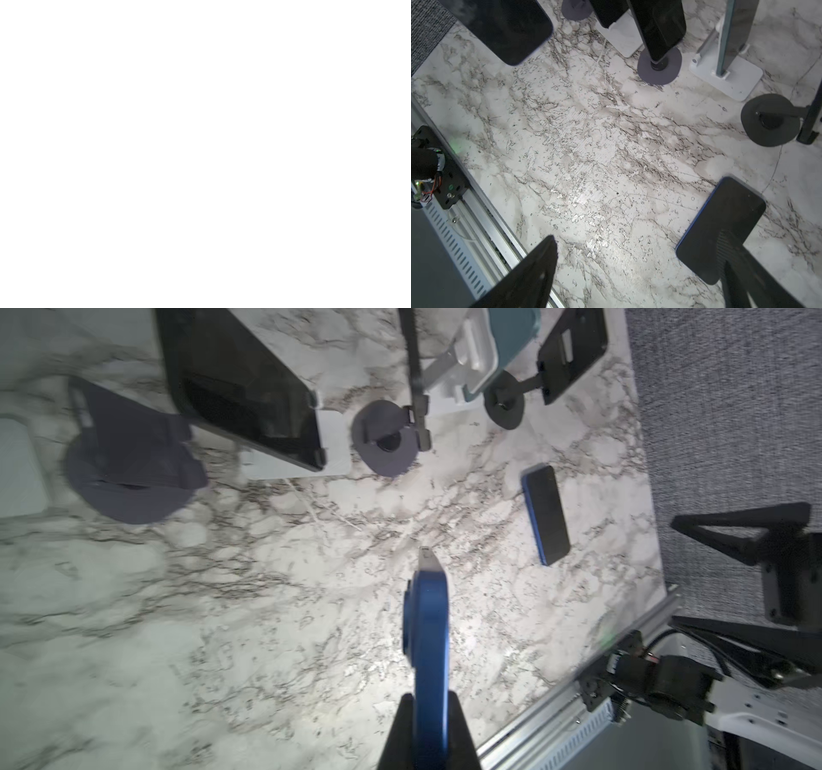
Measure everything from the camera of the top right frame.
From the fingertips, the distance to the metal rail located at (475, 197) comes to 42 centimetres.
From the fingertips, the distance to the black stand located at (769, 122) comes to 31 centimetres.
